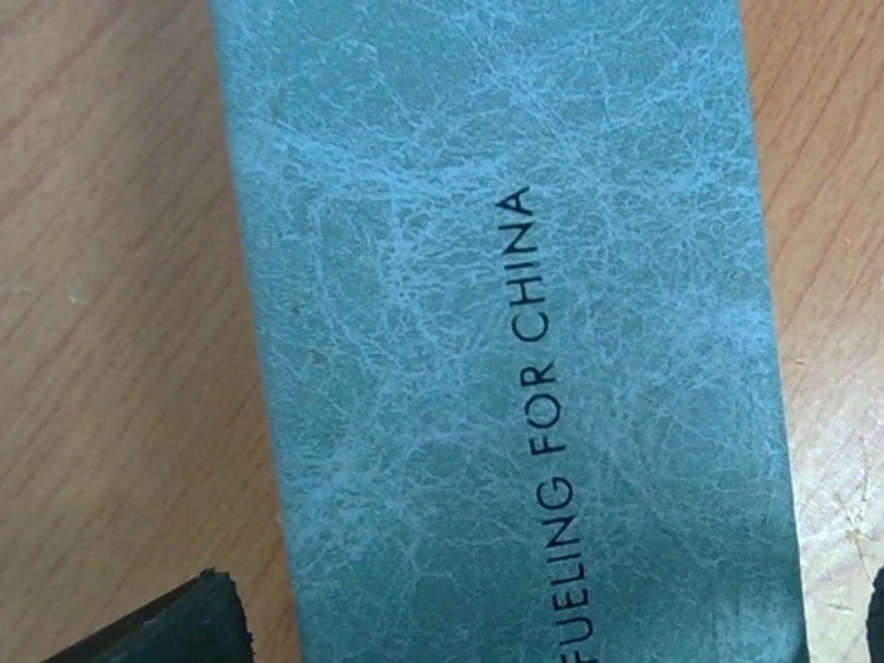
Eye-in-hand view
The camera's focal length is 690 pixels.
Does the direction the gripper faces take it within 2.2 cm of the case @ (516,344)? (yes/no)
no
